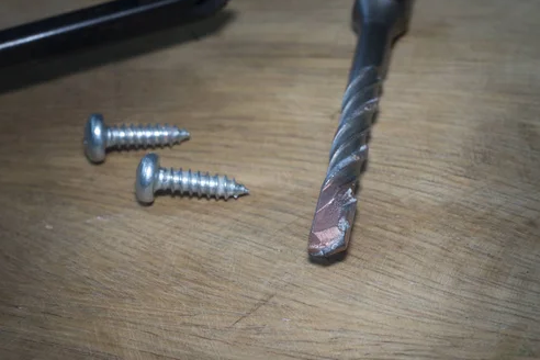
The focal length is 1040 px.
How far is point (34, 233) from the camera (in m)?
0.16
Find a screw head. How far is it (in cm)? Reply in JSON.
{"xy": [146, 178], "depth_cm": 16.2}
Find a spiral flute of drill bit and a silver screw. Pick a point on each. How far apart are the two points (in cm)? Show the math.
Spiral flute of drill bit: at (345, 165), depth: about 15.8 cm
Silver screw: at (181, 181), depth: about 16.3 cm
Offset in the image plane: about 2.5 cm
Depth offset = 16.3 - 15.8 = 0.5 cm
Total distance = sqrt(offset in the image plane^2 + depth offset^2) = sqrt(2.5^2 + 0.5^2) = 2.5 cm
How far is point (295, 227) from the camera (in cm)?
16.2
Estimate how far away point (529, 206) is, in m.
0.16
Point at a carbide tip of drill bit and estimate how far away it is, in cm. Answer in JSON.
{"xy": [333, 220], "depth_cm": 15.3}
